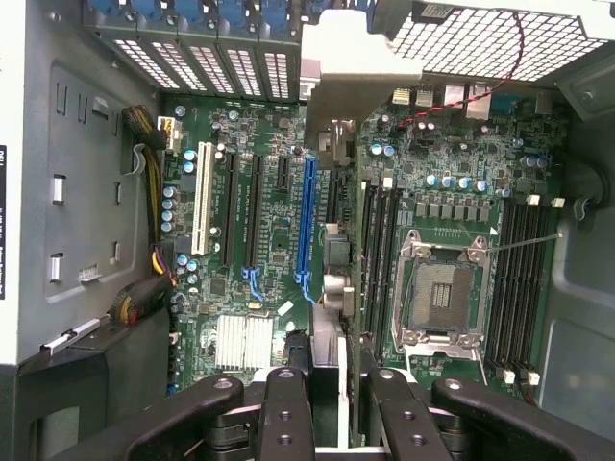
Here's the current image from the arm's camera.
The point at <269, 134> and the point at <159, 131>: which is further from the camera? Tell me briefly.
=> the point at <269, 134>
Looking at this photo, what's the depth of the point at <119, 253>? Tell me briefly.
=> Approximately 252 mm.
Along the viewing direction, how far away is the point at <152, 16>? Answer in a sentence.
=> I'd estimate 181 mm.
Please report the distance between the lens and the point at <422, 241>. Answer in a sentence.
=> I'd say 306 mm.
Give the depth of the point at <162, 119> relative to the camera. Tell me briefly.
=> Somewhere near 272 mm.
